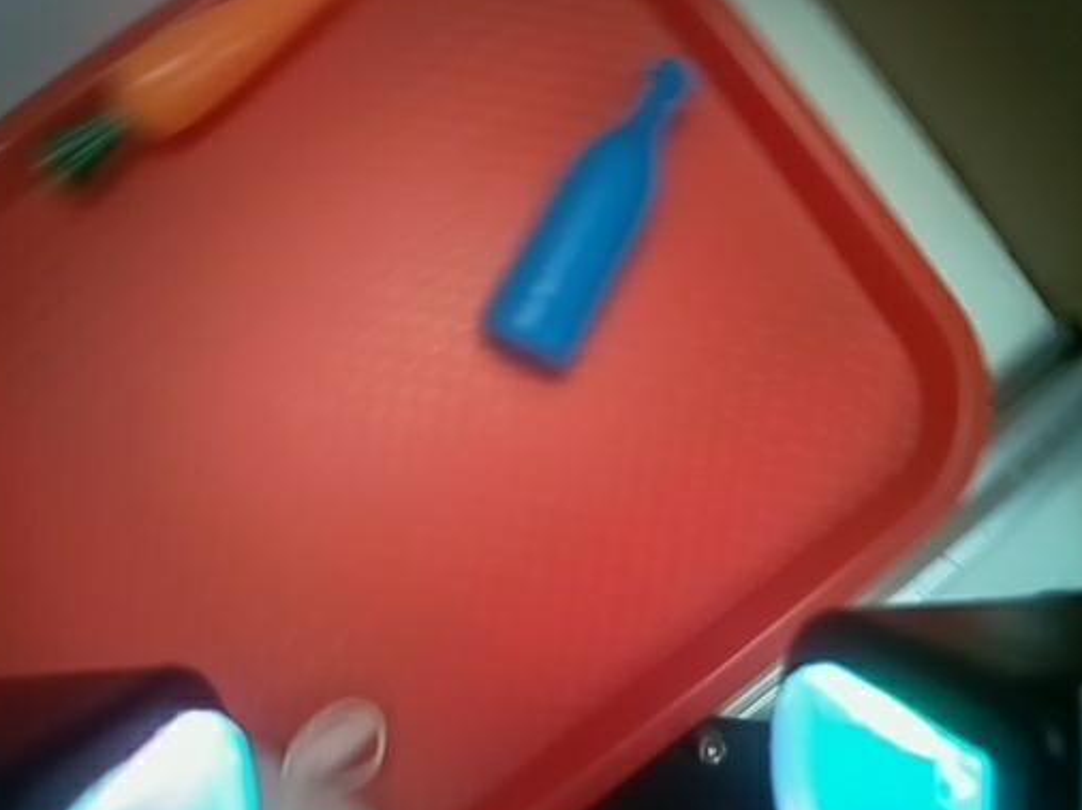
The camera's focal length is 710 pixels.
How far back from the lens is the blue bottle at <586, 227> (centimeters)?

Looks like 23.1 cm.

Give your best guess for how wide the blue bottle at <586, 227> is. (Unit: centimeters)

Maybe 3.2 cm.

